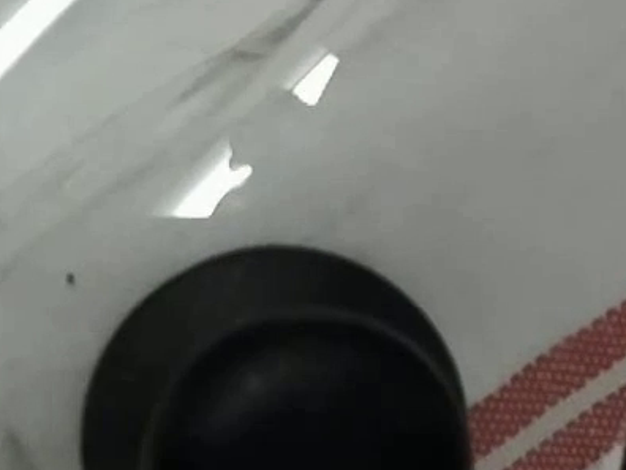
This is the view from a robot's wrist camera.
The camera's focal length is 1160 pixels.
please estimate depth for the surface at column 26, row 310
0.197 meters
How far does the camera sit from the knob at column 305, row 464?
0.171 meters
Camera-to-surface at column 370, row 397 range?
0.174 meters
Which would the camera see as farther away: the surface at column 260, row 348 or the surface at column 260, row 231?
The surface at column 260, row 231
Tell me which of the surface at column 610, row 32 and the surface at column 367, row 434 sits nearer to the lens.
The surface at column 367, row 434
The surface at column 569, row 418 is how far from the camera?
0.216 meters
